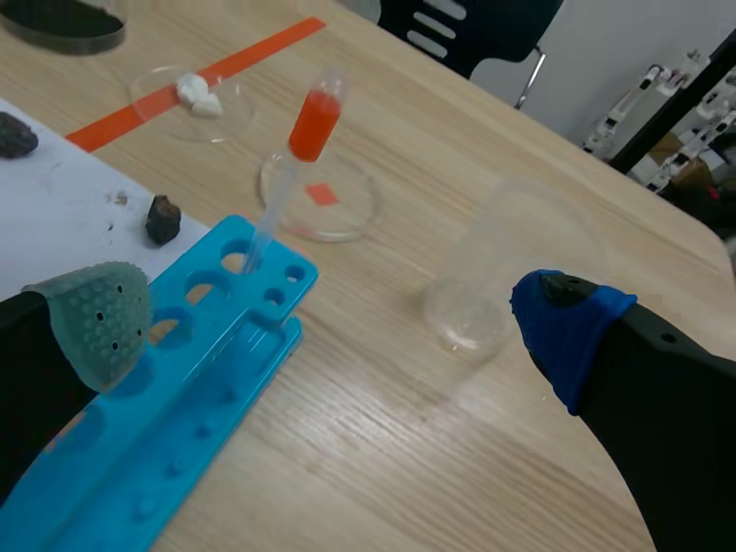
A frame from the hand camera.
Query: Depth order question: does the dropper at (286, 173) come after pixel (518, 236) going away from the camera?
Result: No.
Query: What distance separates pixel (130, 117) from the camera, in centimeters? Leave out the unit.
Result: 31.6
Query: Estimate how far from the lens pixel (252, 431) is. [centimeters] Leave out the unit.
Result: 22.3
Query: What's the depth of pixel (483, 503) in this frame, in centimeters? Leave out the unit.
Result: 24.4
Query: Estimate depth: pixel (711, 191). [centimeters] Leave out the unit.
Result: 178.5
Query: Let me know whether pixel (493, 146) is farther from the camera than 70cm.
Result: No.
